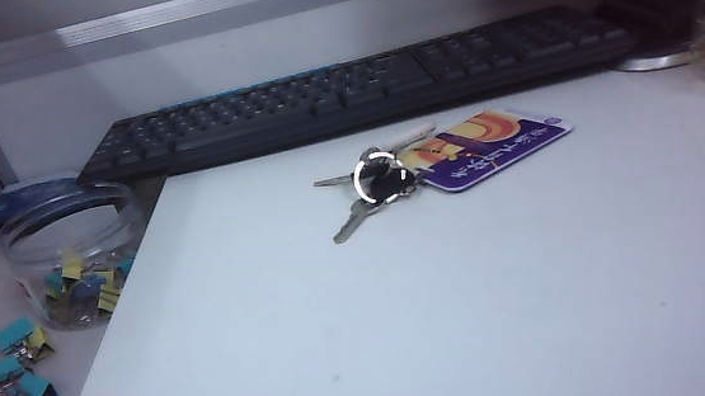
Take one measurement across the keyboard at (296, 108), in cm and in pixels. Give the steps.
Real size ≈ 42.7 cm
Edge pixels: (86, 161), (621, 28)
Size in the image = sqrt((621 - 86)^2 + (161 - 28)^2) = 551 px
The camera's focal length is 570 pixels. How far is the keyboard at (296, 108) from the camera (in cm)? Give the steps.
Distance from the camera = focal length * real size / size in the image = 570 * 42.7 / 551 = 44.2 cm
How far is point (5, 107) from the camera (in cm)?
57.8
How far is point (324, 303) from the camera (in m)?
0.28
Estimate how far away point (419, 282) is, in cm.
28.1
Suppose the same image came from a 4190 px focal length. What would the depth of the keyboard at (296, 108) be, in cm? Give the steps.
Distance from the camera = focal length * real size / size in the image = 4190 * 42.7 / 551 = 324.7 cm
